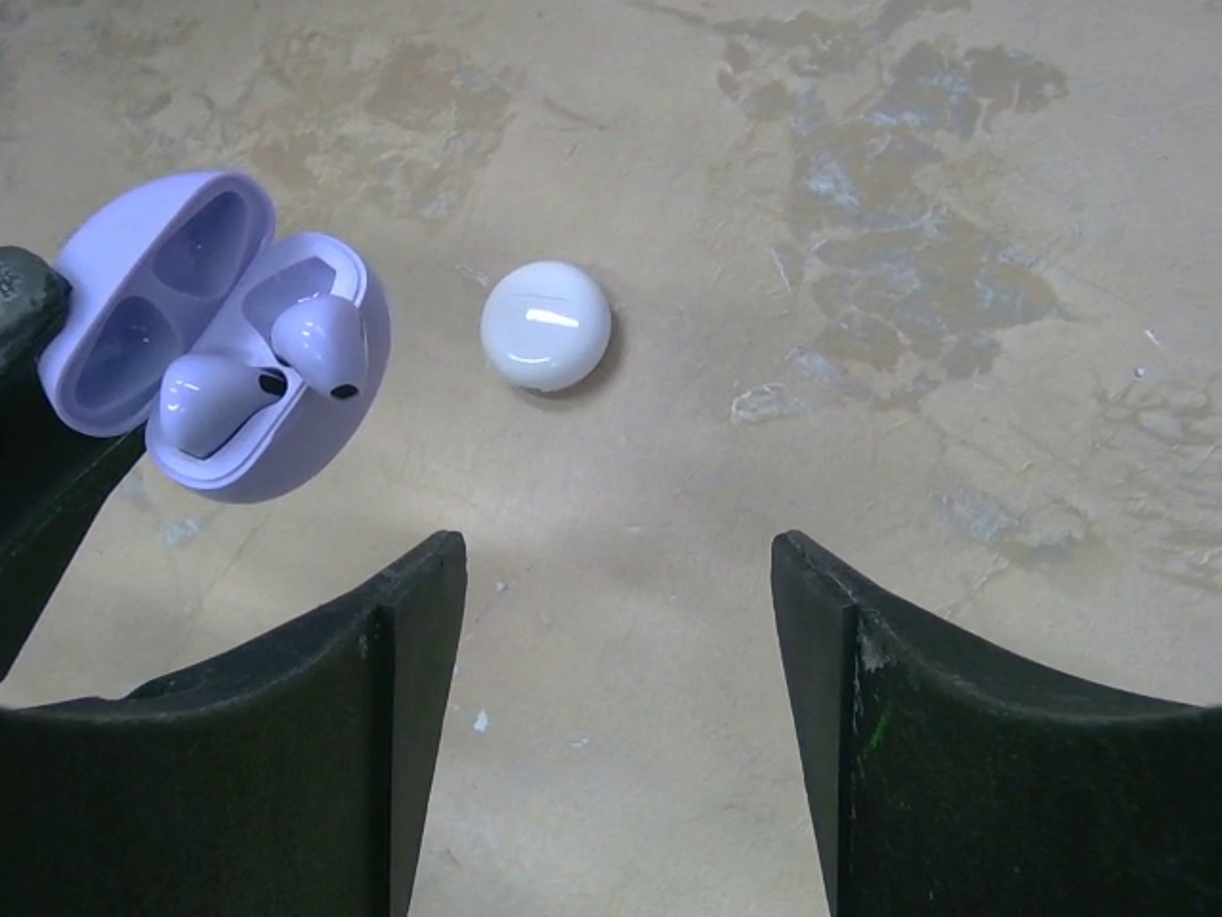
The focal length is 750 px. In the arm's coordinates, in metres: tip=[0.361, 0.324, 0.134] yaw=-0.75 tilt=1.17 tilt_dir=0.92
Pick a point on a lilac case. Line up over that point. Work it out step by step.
Lilac case: at (176, 268)
Going straight down, the gripper lands at: (700, 600)
Gap right in the picture ≈ -0.058 m
Gap up in the picture ≈ 0.039 m
Picture right, in the arm's axes = (cos(yaw), sin(yaw)) = (cos(-0.75), sin(-0.75)) = (0.732, -0.682)
Picture up, in the arm's axes = (-sin(yaw), cos(yaw)) = (0.682, 0.732)
Move = gap right * picture right + gap up * picture up = -0.058 * (0.732, -0.682) + 0.039 * (0.682, 0.732) = (-0.016, 0.068) m
New position = tip + move = (0.361, 0.324) + (-0.016, 0.068) = (0.345, 0.392) m
Distance to move = sqrt((-0.016)^2 + 0.068^2) = 0.070 m
Lined up to begin with (within 0.02 m)? 0.070 >= 0.02, so no
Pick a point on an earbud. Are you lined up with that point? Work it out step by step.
Earbud: at (316, 333)
Going straight down, the gripper lands at: (700, 600)
Gap right in the picture ≈ -0.032 m
Gap up in the picture ≈ 0.026 m
Picture right, in the arm's axes = (cos(yaw), sin(yaw)) = (cos(-0.75), sin(-0.75)) = (0.732, -0.682)
Picture up, in the arm's axes = (-sin(yaw), cos(yaw)) = (0.682, 0.732)
Move = gap right * picture right + gap up * picture up = -0.032 * (0.732, -0.682) + 0.026 * (0.682, 0.732) = (-0.006, 0.041) m
New position = tip + move = (0.361, 0.324) + (-0.006, 0.041) = (0.355, 0.365) m
Distance to move = sqrt((-0.006)^2 + 0.041^2) = 0.041 m
Lined up (within 0.02 m)? 0.041 >= 0.02, so no
